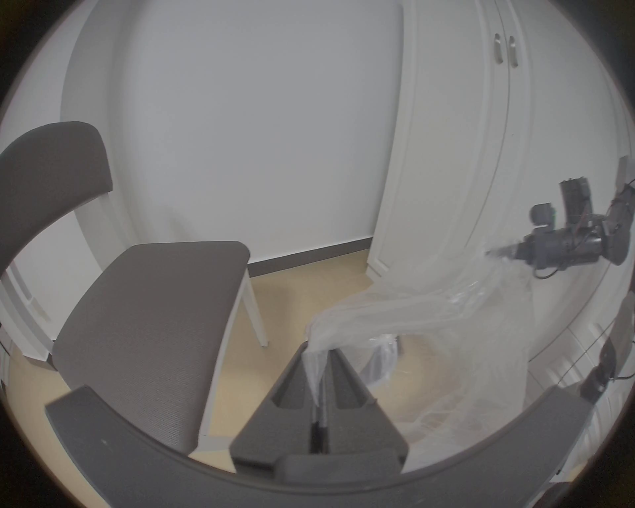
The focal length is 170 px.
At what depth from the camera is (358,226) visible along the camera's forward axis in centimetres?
103.2

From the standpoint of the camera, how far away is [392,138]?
30.18 inches

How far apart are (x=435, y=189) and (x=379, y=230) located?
32.4 cm

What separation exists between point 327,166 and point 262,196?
12.91 inches

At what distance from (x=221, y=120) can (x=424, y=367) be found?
1183 millimetres

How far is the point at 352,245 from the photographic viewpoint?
108.8 centimetres

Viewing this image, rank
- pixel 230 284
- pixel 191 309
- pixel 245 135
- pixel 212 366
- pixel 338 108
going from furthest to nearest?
pixel 338 108, pixel 245 135, pixel 230 284, pixel 191 309, pixel 212 366

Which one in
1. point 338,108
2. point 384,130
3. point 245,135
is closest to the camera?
point 245,135

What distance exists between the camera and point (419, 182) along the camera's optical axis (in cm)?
52.4

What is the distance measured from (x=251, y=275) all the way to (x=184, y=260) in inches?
23.72

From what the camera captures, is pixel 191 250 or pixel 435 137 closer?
pixel 191 250

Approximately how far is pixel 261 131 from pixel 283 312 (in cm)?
74.4

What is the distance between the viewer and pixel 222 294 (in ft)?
0.777

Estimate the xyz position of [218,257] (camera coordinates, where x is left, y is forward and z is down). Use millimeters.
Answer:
(195, 307, 5)

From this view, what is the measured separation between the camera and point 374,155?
2.601 ft

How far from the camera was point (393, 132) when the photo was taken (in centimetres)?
74.6

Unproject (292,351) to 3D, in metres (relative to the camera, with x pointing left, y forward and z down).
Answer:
(0.091, 0.580, 0.358)

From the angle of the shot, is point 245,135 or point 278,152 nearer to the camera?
point 245,135

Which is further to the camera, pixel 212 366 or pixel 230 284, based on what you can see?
pixel 230 284

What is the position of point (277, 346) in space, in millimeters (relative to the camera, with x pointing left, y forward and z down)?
(152, 591, 349)

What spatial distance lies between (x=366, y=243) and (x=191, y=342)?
1108mm

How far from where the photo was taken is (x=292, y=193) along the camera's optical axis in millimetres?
738

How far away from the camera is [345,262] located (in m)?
1.049
